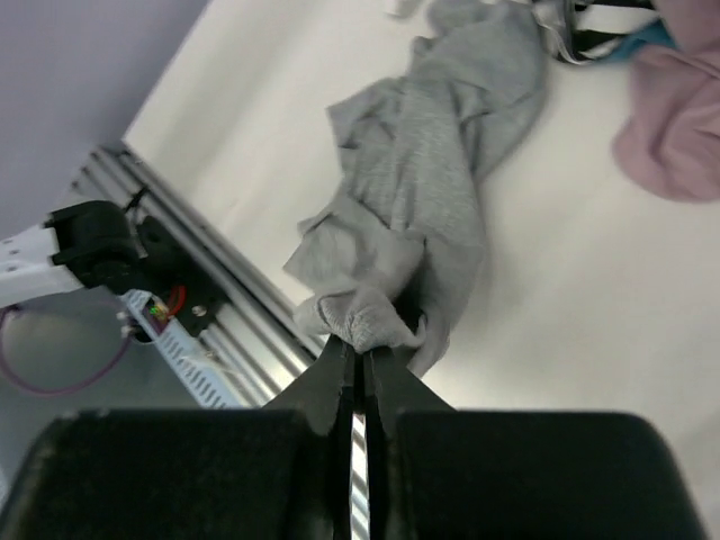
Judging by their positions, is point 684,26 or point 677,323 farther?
point 677,323

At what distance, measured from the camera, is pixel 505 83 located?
0.405m

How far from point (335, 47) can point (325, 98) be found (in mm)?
69

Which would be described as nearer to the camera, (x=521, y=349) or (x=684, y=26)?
(x=684, y=26)

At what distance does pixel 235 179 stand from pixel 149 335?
0.777 ft

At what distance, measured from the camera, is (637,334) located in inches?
13.60

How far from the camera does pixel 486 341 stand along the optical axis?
395mm

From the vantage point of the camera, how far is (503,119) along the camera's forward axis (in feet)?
1.348

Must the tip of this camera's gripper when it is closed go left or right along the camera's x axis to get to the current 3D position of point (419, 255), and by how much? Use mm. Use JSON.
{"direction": "right", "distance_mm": 52}

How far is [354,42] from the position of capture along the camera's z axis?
20.92 inches

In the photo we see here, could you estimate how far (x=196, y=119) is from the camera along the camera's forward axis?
0.631 meters

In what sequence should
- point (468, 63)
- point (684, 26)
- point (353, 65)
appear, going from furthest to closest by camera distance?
1. point (353, 65)
2. point (468, 63)
3. point (684, 26)

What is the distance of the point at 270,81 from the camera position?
0.580 meters

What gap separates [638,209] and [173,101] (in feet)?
2.080

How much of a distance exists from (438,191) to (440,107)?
0.083m

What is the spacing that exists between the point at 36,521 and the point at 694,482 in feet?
1.329

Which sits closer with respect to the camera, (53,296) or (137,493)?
(137,493)

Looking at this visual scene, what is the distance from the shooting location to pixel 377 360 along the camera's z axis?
0.353ft

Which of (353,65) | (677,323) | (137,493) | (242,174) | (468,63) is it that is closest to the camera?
(137,493)

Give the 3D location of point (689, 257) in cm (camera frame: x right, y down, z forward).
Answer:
(25.4, -1.4, 34.1)

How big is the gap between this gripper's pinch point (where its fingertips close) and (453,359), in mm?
274

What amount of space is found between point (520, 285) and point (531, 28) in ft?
0.791

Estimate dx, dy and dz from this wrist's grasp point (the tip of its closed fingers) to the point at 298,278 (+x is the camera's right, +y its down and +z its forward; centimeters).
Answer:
(-7.1, -1.6, 33.9)

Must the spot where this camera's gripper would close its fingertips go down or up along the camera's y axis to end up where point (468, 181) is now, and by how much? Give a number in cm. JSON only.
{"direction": "up", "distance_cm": 10.5}

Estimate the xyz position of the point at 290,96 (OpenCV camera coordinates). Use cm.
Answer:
(-9.4, -22.8, 55.9)

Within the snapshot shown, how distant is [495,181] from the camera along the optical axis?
421 mm

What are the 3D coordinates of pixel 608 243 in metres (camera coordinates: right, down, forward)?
(0.205, -0.026, 0.368)
